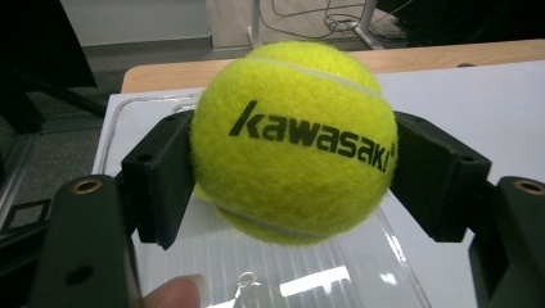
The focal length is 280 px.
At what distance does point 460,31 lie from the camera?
4.853 ft

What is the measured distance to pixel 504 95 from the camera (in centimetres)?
38.3

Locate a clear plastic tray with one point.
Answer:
(309,270)

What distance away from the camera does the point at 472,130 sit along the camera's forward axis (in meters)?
0.329

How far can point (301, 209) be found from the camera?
6.5 centimetres

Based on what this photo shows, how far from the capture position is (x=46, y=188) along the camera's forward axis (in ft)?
3.293

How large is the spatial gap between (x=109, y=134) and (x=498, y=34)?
65.68 inches

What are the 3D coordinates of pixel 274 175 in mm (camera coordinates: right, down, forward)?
(0, 5, 62)

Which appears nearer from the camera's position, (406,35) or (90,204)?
(90,204)

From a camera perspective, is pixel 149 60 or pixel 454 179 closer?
pixel 454 179

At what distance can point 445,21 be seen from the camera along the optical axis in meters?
1.550

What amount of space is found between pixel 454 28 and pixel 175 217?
1897 mm

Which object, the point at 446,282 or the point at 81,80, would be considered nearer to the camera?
the point at 446,282

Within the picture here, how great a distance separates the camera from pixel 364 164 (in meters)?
0.065

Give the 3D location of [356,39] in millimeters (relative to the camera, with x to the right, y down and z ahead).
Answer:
(591, -808, 1948)

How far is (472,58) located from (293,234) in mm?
587

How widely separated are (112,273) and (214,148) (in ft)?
0.105

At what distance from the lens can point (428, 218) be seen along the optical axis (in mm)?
81
